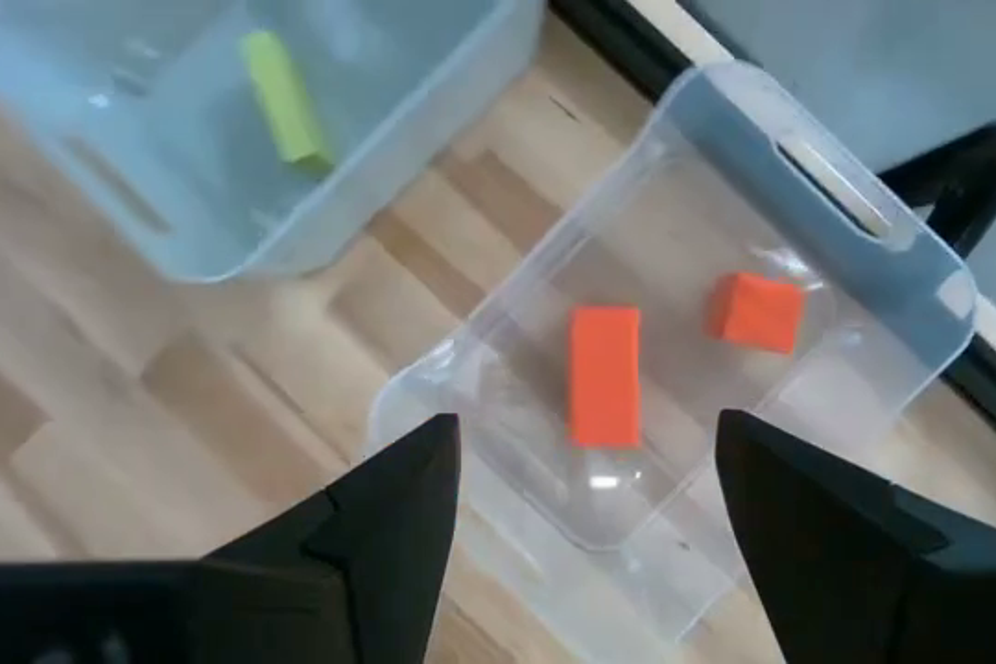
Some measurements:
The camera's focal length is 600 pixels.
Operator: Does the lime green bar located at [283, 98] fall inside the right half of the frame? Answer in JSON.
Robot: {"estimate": "no"}
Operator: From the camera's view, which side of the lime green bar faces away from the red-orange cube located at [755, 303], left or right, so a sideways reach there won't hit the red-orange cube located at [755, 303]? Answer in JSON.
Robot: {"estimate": "left"}
